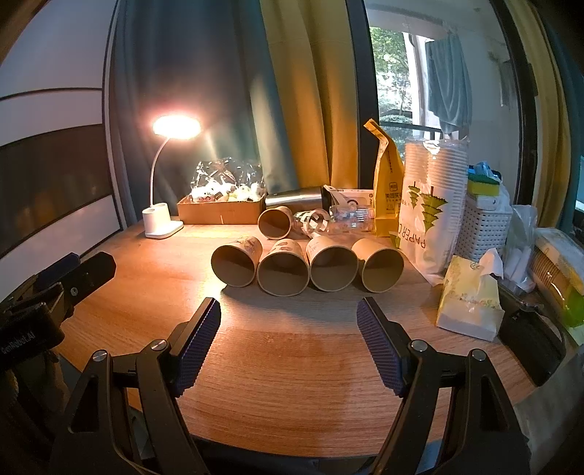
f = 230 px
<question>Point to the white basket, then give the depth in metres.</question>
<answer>x=481, y=226, 0.276 m</answer>
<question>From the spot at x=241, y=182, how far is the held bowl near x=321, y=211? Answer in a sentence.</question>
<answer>No held bowl in view, so I can't say.</answer>
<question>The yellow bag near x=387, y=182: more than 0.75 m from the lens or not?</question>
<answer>No</answer>
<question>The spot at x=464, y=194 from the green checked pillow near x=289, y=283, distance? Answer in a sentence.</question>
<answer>I can't tell, because I don't see any green checked pillow.</answer>
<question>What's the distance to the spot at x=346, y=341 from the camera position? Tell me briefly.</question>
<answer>Depth: 0.237 m.</answer>
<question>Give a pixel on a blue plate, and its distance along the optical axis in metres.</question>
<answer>I can't tell, because I don't see any blue plate.</answer>
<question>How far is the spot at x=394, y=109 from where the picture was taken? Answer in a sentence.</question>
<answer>I'd estimate 2.183 m.</answer>
